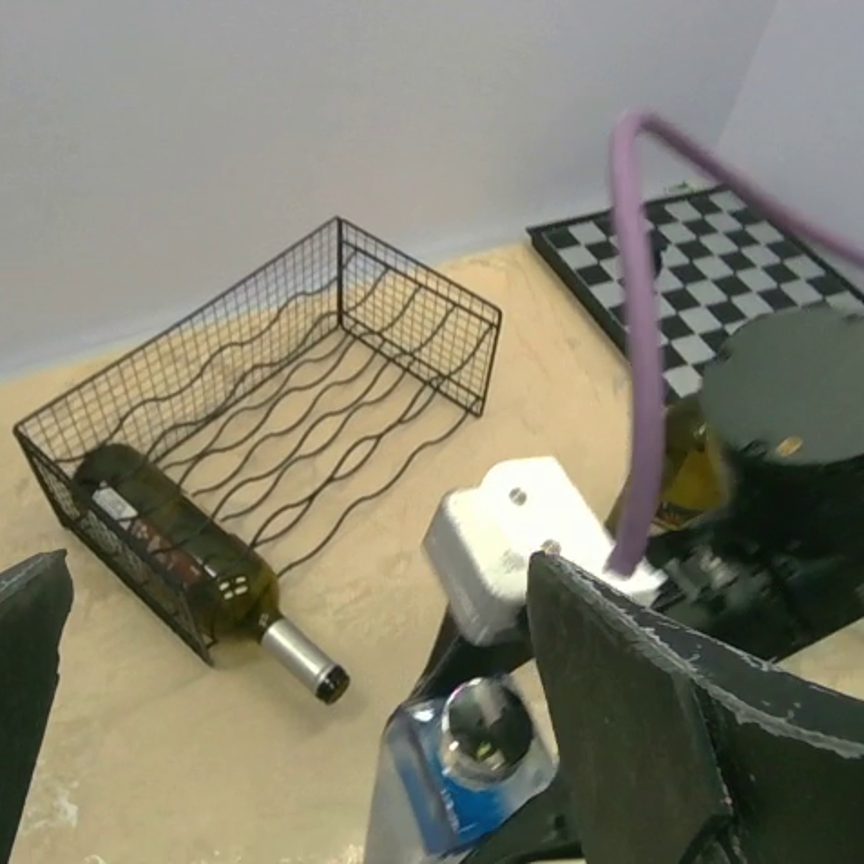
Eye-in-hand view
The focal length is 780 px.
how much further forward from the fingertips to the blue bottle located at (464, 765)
approximately 2.2 cm
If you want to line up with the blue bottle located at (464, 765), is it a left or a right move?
right
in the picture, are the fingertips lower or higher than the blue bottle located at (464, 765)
higher
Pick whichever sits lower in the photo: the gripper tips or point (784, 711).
point (784, 711)
